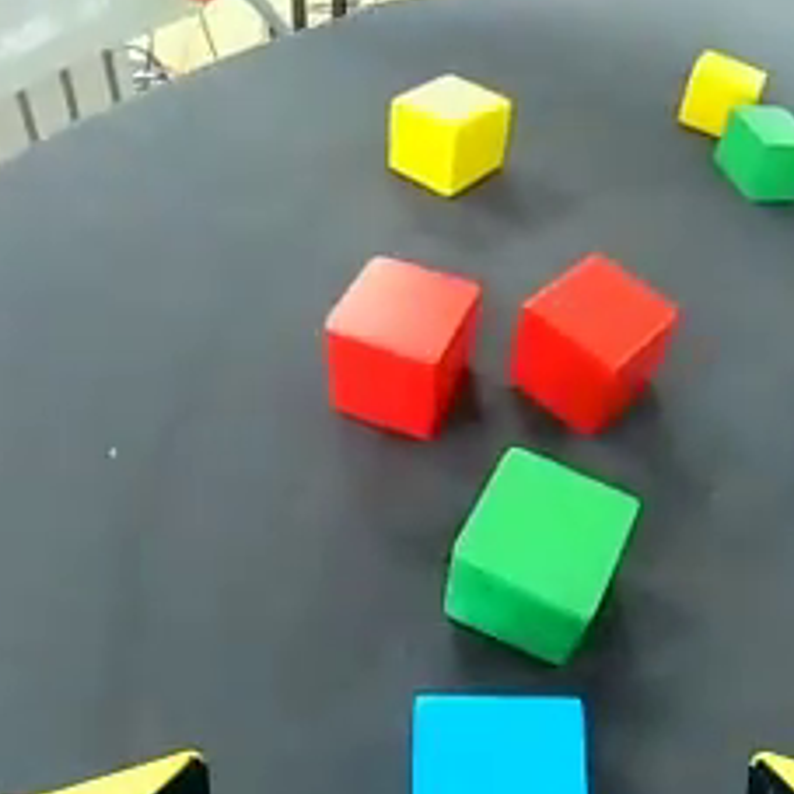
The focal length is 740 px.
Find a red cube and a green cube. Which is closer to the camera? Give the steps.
Red cube: at (400, 330), depth ≈ 16.8 cm
Green cube: at (547, 529), depth ≈ 14.6 cm
Depths: 14.6 < 16.8
Closer: green cube
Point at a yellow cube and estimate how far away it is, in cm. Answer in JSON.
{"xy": [449, 127], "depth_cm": 22.1}
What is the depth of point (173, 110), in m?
0.267
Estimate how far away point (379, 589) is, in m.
0.167
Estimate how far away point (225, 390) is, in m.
0.191
